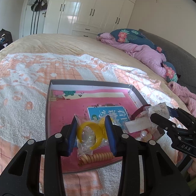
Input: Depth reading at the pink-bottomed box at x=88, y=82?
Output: 28.2 cm
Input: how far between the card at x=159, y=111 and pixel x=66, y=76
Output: 31.8 cm
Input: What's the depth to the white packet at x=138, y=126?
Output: 21.4 cm
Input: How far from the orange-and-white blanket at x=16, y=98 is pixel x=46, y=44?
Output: 64.6 cm
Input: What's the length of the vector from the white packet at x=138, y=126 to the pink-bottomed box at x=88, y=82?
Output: 19.2 cm
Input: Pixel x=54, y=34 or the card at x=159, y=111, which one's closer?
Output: the card at x=159, y=111
